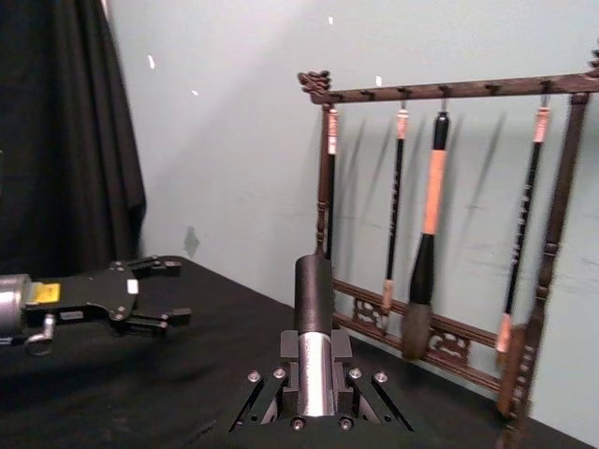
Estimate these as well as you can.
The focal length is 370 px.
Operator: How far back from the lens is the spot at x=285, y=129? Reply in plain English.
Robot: Approximately 23.0 inches.
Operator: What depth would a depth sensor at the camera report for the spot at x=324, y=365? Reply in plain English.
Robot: Estimated at 5.7 inches.
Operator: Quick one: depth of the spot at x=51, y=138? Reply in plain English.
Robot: The depth is 34.0 inches.
